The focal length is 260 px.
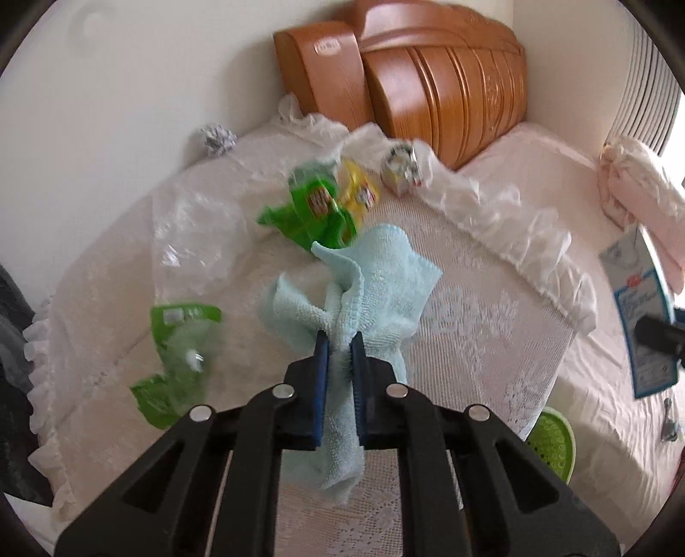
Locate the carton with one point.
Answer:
[641,296]

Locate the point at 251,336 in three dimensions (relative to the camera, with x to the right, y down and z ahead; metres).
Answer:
(-0.072, 0.048, 0.209)

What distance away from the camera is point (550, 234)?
21.2 centimetres

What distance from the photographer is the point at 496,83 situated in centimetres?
64.6

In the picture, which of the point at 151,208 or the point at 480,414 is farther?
the point at 151,208

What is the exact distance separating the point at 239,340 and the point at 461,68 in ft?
2.825

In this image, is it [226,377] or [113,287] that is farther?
[113,287]

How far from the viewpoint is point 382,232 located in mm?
155

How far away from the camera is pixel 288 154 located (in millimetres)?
360

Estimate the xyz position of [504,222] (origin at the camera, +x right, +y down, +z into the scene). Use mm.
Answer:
(174, -60, 232)

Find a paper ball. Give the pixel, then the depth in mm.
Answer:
(218, 137), 379 mm

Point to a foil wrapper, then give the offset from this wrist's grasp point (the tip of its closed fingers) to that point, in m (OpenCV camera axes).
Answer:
(400, 168), offset (0.065, -0.148, 0.118)

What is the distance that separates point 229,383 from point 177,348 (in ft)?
0.165

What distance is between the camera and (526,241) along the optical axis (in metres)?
0.217

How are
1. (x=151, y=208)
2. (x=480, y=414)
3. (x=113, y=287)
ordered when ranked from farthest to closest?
1. (x=151, y=208)
2. (x=113, y=287)
3. (x=480, y=414)

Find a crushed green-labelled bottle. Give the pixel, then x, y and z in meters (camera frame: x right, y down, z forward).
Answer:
(180, 355), at (-0.123, 0.060, 0.174)

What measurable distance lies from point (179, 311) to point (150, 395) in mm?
76

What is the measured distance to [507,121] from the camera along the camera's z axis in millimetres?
848

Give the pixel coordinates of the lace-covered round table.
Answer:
(492, 325)

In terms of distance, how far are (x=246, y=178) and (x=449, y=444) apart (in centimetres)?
37.3

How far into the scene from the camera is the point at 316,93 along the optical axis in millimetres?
376

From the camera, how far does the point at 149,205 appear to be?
35.6 centimetres

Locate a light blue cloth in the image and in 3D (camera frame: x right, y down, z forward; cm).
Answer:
[377, 291], at (2.1, 0.7, 13.6)
